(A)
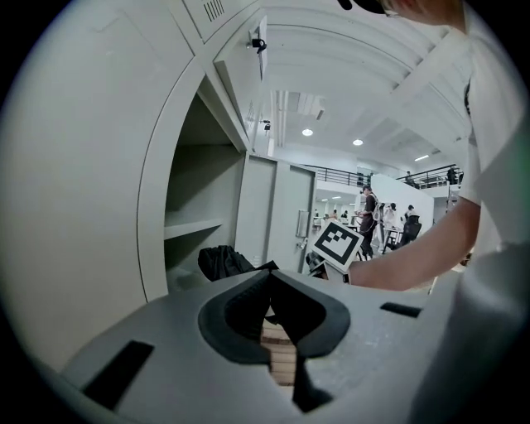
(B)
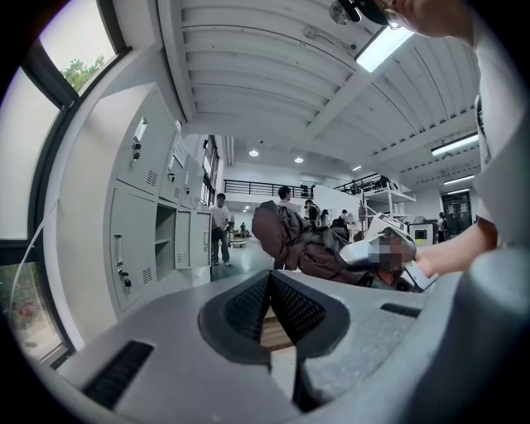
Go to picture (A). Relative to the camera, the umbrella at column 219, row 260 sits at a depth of 8.4 in.
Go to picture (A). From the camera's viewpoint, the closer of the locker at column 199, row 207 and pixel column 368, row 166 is the locker at column 199, row 207.
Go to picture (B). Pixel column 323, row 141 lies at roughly 78.1 in from the camera.
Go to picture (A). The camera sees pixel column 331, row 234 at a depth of 7.0 in.
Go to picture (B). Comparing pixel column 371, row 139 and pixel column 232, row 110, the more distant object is pixel column 371, row 139.
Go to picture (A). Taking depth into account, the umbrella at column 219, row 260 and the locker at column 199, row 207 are 9.2 in apart.
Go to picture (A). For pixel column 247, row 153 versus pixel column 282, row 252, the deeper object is pixel column 282, row 252.
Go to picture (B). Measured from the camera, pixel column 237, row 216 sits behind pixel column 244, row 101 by 171.5 in.
